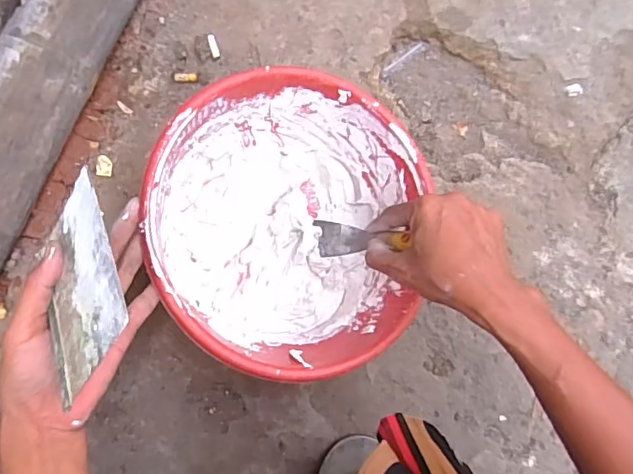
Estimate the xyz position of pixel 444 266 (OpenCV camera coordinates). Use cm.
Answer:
(8.8, 2.0, 37.3)

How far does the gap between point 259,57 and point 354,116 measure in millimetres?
147

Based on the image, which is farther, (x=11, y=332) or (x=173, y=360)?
(x=173, y=360)

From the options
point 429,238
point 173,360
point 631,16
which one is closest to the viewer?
point 429,238

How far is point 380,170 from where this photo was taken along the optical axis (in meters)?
0.53

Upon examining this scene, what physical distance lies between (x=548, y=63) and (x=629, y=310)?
0.29 meters

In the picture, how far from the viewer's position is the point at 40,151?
46.9 centimetres

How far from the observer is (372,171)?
537mm

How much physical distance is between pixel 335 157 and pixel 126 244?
23.7cm

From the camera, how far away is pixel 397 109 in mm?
603

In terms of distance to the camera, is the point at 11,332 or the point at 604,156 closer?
the point at 11,332

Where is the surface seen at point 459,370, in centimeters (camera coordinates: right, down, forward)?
(15.1, 14.1, 57.1)

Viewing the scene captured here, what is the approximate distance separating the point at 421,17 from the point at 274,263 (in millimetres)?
324

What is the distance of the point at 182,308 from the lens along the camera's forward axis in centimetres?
40.3

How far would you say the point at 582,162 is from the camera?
2.032 ft

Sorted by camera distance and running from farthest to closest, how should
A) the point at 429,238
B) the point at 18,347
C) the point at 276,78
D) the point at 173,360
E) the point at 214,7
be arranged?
the point at 214,7 → the point at 173,360 → the point at 276,78 → the point at 429,238 → the point at 18,347

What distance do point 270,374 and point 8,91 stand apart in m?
0.33

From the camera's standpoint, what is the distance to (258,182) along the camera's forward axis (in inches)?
21.05

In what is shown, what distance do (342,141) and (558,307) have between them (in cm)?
29.8

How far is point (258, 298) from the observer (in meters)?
0.52

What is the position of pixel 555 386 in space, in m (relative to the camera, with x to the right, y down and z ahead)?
(0.148, 0.093, 0.341)

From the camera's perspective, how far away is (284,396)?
0.54 m

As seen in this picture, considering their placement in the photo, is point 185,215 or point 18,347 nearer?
point 18,347
